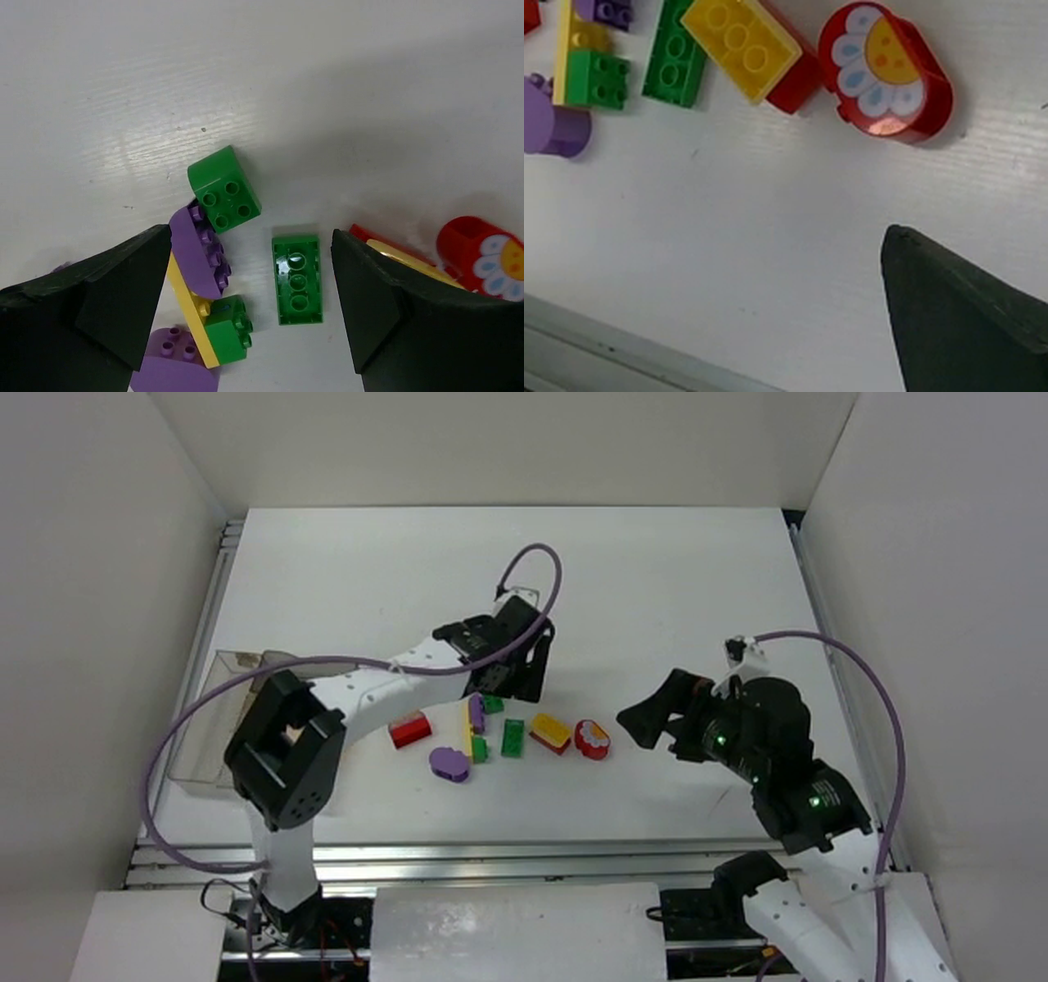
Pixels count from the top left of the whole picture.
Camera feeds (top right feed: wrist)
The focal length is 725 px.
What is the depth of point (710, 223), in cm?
39.0
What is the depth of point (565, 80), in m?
0.422
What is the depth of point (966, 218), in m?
0.308
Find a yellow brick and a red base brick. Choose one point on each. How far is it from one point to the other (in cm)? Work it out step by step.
Yellow brick: pixel (741, 35), depth: about 34.1 cm
Red base brick: pixel (793, 85), depth: about 33.8 cm
Offset in the image plane: about 3.4 cm
Depth offset = 34.1 - 33.8 = 0.3 cm
Total distance = sqrt(offset in the image plane^2 + depth offset^2) = sqrt(3.4^2 + 0.3^2) = 3.4 cm
